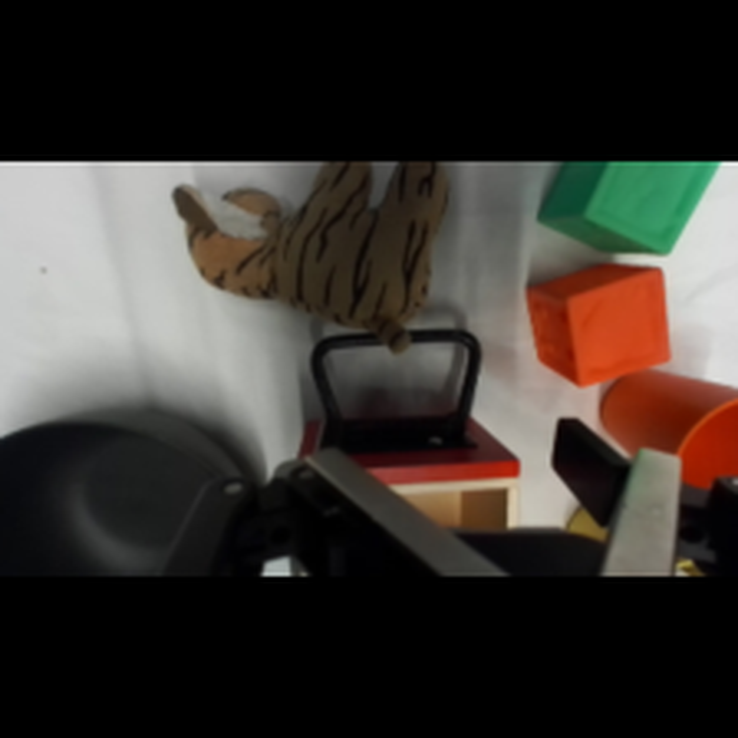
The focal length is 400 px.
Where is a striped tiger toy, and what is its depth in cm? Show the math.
Position in the image: (321, 248)
Endpoints: (192, 256), (429, 256)
Span in the image = 429 - 192 = 237 px
True span ≈ 12.4 cm
Depth = focal length · true span / span in the image = 400 · 12.4 / 237 = 20.9 cm
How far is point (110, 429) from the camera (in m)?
0.269
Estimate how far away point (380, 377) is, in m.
0.283
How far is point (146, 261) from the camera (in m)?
0.251
